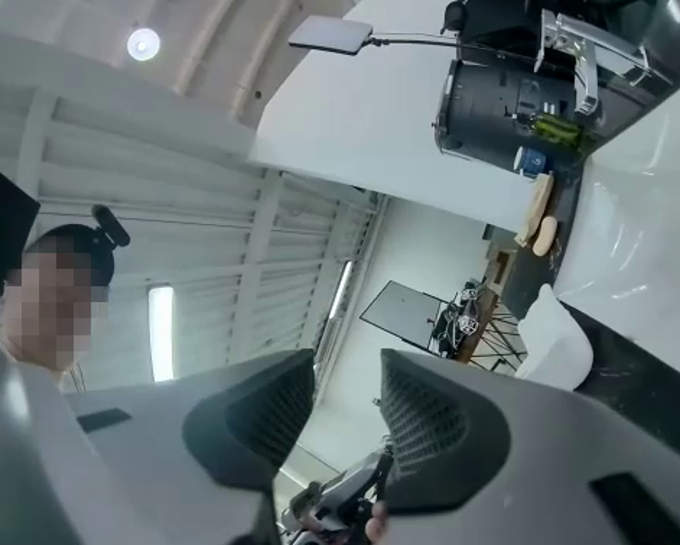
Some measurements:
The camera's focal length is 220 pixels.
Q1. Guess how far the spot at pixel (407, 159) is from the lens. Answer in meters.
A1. The depth is 1.05 meters.

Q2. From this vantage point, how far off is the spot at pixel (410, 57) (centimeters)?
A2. Maybe 141 centimeters.

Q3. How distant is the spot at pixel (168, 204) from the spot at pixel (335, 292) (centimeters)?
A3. roughly 350 centimeters

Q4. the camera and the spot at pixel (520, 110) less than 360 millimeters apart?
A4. No.

